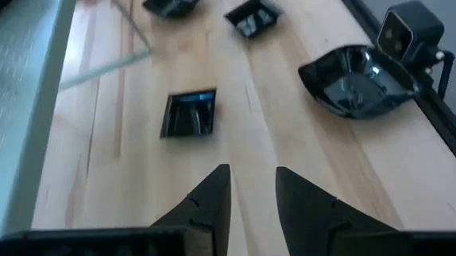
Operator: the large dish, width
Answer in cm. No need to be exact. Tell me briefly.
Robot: About 8 cm across.
